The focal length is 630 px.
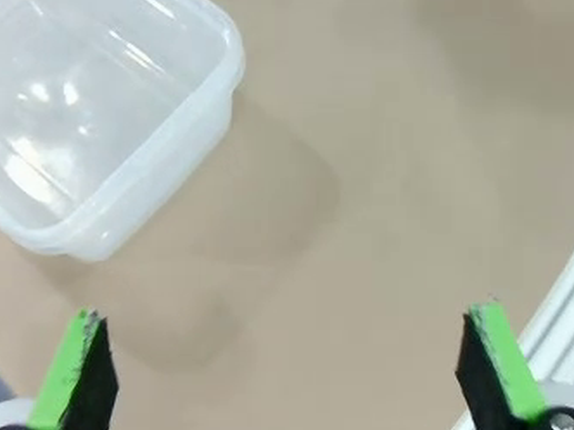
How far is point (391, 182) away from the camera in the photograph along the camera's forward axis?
19.44 inches

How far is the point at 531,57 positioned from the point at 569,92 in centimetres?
4.8

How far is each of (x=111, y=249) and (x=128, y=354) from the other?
0.267 feet

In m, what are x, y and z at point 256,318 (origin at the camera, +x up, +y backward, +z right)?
(-0.077, -0.459, -0.022)

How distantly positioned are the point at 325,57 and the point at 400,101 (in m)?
0.08

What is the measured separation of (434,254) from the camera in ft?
1.55

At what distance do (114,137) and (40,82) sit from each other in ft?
0.32

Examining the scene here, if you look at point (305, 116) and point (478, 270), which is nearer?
point (478, 270)

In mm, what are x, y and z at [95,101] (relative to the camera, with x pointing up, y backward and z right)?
(96, -516, -165)

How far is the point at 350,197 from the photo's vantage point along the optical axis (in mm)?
490

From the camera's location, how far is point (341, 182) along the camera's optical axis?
0.49m

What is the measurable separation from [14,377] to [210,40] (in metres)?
0.30

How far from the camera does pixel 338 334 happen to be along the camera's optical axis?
45.5cm

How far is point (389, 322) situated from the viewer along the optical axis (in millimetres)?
457

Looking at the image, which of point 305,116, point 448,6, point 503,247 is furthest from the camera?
point 448,6

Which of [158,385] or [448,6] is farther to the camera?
[448,6]

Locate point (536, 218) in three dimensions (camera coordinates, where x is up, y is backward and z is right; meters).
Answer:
(-0.005, -0.480, 0.202)

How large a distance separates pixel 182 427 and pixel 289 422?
77 mm

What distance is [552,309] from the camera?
0.60m

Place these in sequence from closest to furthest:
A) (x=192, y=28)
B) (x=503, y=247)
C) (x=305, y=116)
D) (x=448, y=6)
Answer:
1. (x=192, y=28)
2. (x=503, y=247)
3. (x=305, y=116)
4. (x=448, y=6)

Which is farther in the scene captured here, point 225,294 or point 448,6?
point 448,6

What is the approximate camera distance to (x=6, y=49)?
53.9cm

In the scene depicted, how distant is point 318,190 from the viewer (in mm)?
493
